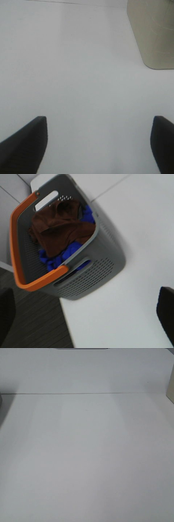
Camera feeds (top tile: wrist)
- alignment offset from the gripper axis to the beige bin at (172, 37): 0.161 m right, 0.021 m up
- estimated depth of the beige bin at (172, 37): 0.391 m
